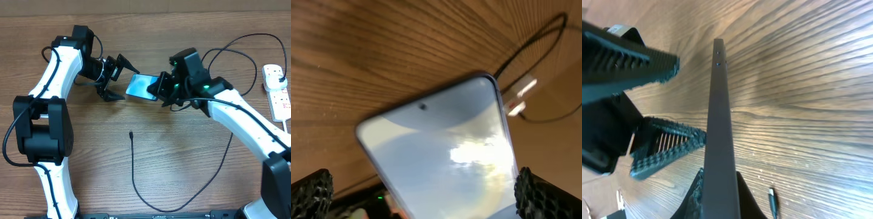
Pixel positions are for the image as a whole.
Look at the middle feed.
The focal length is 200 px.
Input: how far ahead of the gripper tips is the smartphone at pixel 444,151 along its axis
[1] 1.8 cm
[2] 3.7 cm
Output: [1] 1.8 cm
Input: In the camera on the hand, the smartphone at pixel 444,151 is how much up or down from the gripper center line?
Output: up by 0.3 cm
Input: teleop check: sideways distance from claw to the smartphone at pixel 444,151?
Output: right by 1.1 cm
